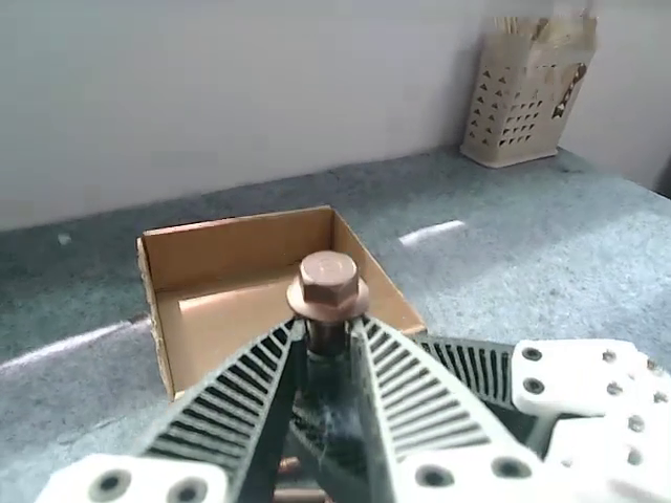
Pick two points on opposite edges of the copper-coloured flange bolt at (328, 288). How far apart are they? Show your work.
Real size ≈ 1.9 cm
Edges: (328, 250), (328, 323)
Apparent size = 323 − 250 = 73 px
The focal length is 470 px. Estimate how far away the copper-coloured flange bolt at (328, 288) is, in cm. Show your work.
Depth = focal length × real size / apparent size = 470 × 1.9 / 73 = 12.2 cm
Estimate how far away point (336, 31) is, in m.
0.474
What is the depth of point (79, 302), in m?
0.359
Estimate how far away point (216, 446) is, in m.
0.081
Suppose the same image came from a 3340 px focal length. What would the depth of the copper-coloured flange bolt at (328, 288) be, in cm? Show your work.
Depth = focal length × real size / apparent size = 3340 × 1.9 / 73 = 86.9 cm
